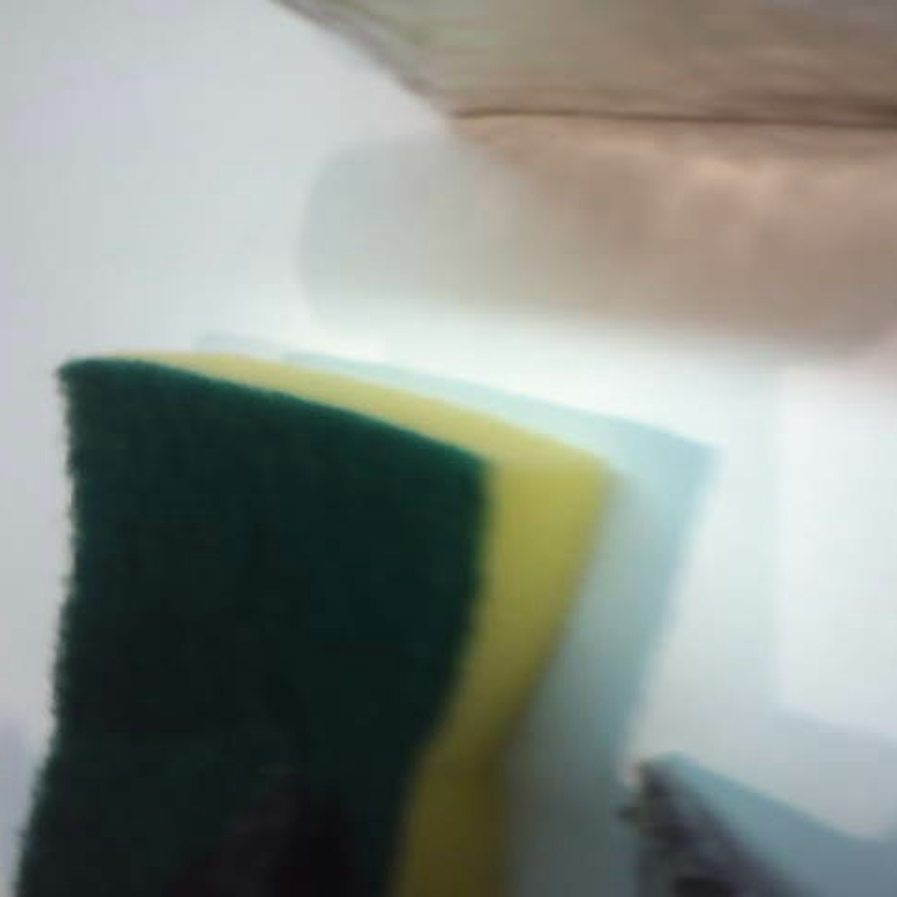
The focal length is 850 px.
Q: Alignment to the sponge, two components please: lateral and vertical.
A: 2.0 cm left, 1.3 cm up
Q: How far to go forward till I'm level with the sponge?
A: 1.9 cm
